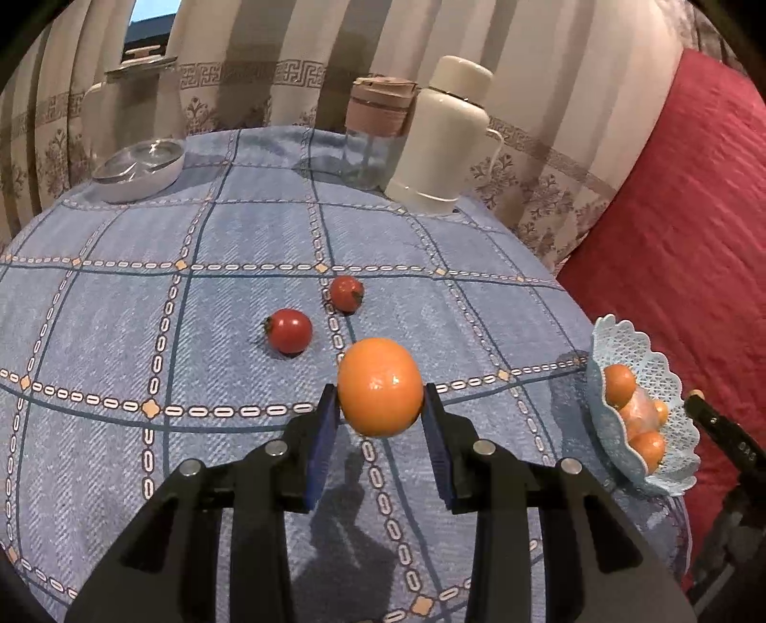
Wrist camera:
Figure out whether the smaller red tomato at (288, 329) or the cream thermos jug is nearer the camera.
Answer:
The smaller red tomato.
Give your best guess for how wide the orange at (378, 377) is. I need it in centimetres. Round it.
Answer:
About 3 cm.
Say the depth of the orange at (378, 377). I need it in centimetres. Round it.
Answer:
About 11 cm.
